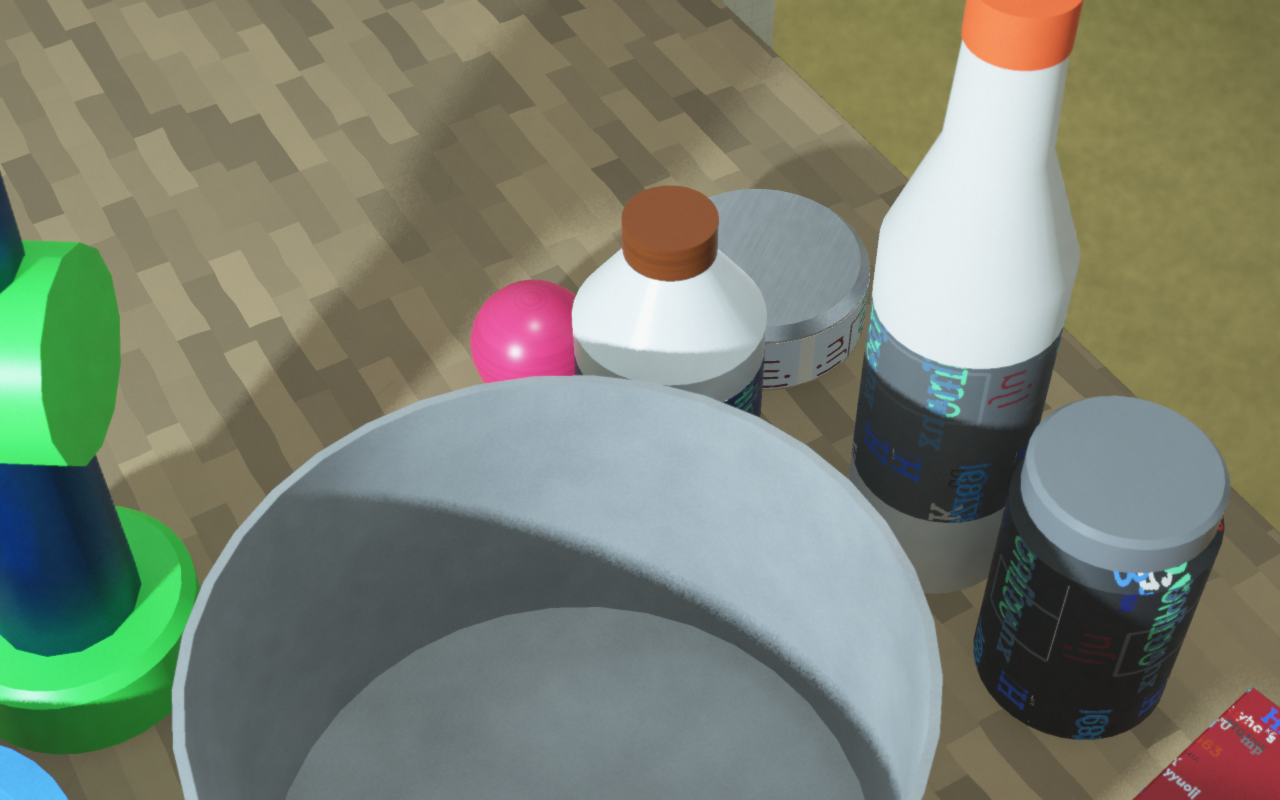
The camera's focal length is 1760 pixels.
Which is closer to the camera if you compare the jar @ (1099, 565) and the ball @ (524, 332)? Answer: the jar
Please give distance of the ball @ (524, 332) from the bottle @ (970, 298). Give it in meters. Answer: roughly 0.189 meters
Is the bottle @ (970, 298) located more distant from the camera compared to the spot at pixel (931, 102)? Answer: no
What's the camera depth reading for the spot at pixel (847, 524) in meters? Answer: roughly 0.505 meters
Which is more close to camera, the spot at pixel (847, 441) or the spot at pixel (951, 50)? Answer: the spot at pixel (847, 441)
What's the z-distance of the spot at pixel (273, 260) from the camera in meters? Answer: roughly 0.729 meters
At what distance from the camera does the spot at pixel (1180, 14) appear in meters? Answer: roughly 2.169 meters
